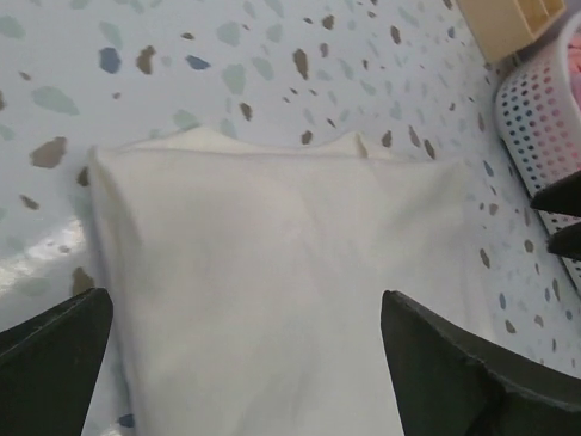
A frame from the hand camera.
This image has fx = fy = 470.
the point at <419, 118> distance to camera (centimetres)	44
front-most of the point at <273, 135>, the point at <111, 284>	point at <111, 284>
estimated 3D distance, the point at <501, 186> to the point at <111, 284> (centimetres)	43
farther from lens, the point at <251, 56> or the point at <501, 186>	point at <501, 186>
